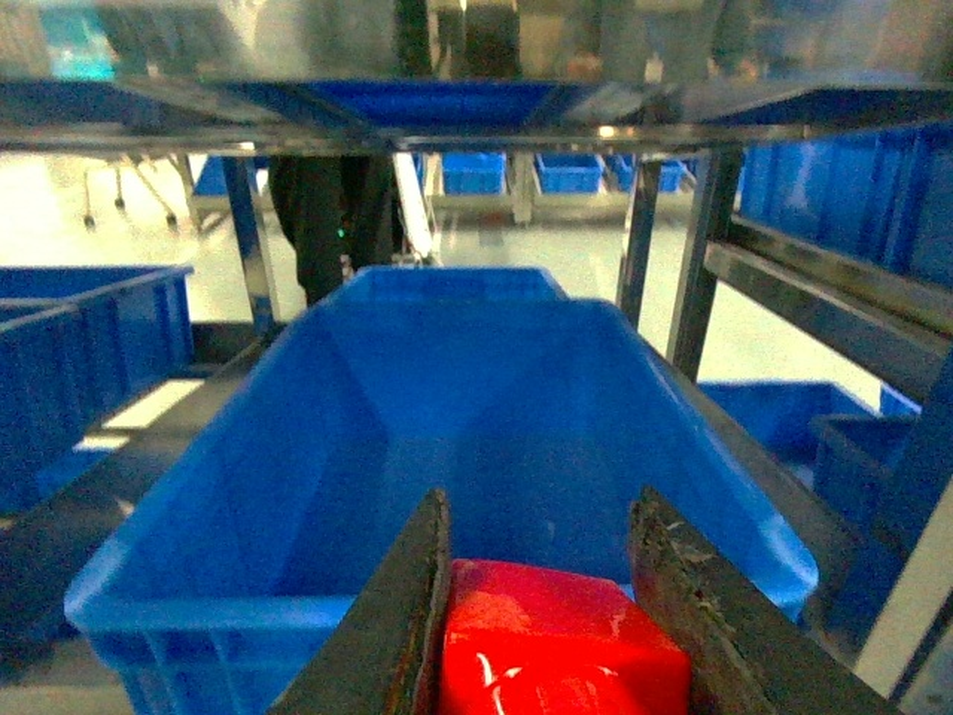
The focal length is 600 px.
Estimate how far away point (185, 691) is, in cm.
25.7
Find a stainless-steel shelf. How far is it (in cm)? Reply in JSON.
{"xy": [641, 239], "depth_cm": 101.7}
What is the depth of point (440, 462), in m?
0.65
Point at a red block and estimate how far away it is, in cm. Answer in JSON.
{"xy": [560, 645], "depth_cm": 7.1}
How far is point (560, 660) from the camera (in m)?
0.07
